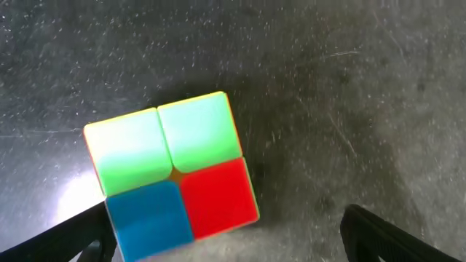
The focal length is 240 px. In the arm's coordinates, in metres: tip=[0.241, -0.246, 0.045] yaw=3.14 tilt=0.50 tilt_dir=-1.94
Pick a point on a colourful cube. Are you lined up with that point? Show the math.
Colourful cube: pixel (171, 175)
Where the gripper would land: (232, 206)
Error right in the image ≈ -0.025 m
Error up in the image ≈ 0.015 m
Image right, in the arm's axes = (cos(yaw), sin(yaw)) = (cos(3.14), sin(3.14)) = (-1.000, 0.002)
Image up, in the arm's axes = (-sin(yaw), cos(yaw)) = (-0.002, -1.000)
Move = error right · image right + error up · image up = -0.025 · (-1.000, 0.002) + 0.015 · (-0.002, -1.000) = (0.025, -0.015) m
Goal = tip + move = (0.241, -0.246) + (0.025, -0.015) = (0.266, -0.261) m
Distance to move = √(0.025² + (-0.015)²) = 0.029 m
Lined up (within 0.02 m)? 0.029 ≥ 0.02, so no
